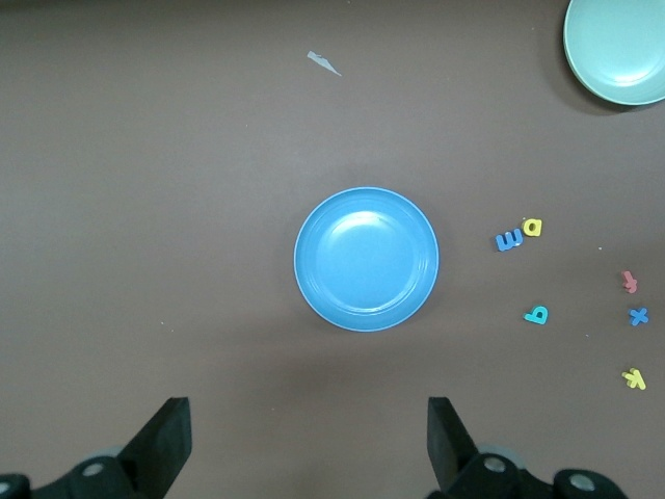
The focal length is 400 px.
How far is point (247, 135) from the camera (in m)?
0.56
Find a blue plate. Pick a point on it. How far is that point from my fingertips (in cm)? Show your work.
Where the fingertips would meet: at (310, 406), depth: about 16.4 cm
Blue plate: at (366, 255), depth: about 56.4 cm
Ahead = object depth - fingertip depth = 56.4 - 16.4 = 40.0 cm
Right of the fingertips: about 5.3 cm
Down from the fingertips: about -6.0 cm
Total distance = sqrt(ahead^2 + right^2 + down^2) = sqrt(40.0^2 + 5.3^2 + (-6.0)^2) = 40.8 cm
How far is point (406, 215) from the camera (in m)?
0.56
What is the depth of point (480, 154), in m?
0.57
